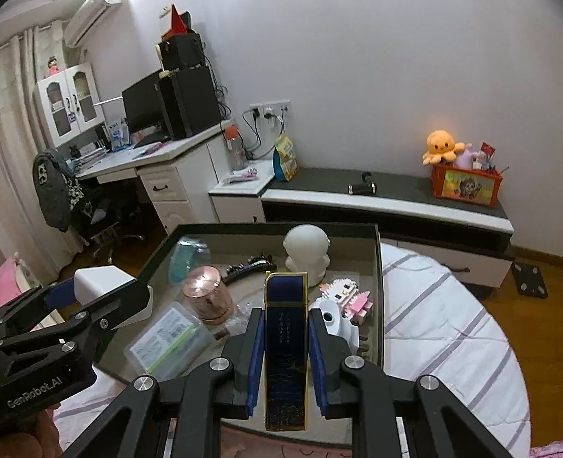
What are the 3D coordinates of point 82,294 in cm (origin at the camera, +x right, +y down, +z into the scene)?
(-14.0, 4.1, 13.1)

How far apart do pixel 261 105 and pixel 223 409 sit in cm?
141.4

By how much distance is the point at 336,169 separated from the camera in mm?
1306

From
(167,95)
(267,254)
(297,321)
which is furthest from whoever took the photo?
(167,95)

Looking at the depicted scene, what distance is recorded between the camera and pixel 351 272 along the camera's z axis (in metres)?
0.292

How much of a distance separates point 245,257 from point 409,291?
0.217 metres

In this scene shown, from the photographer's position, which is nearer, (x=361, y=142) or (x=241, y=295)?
(x=241, y=295)

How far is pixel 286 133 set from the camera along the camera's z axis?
4.329ft

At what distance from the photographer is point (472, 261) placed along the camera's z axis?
857 millimetres

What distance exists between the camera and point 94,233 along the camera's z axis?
4.878ft

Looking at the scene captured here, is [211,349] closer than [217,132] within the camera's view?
Yes

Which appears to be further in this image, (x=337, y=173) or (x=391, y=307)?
(x=337, y=173)

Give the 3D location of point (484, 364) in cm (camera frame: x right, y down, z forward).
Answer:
(19.9, 12.6, 15.7)

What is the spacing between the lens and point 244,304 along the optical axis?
279mm

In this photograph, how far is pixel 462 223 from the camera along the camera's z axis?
0.810m

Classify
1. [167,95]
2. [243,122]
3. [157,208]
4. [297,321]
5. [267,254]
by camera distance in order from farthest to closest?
[243,122] → [157,208] → [167,95] → [267,254] → [297,321]

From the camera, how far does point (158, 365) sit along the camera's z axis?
0.626ft

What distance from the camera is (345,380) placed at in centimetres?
6.5

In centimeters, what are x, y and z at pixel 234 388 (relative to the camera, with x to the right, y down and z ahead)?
(-1.4, 4.7, 6.3)

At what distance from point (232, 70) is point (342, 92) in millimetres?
621

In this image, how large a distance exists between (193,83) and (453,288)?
1.354m

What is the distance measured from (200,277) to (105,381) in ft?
0.605

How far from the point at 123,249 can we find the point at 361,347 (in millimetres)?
2089
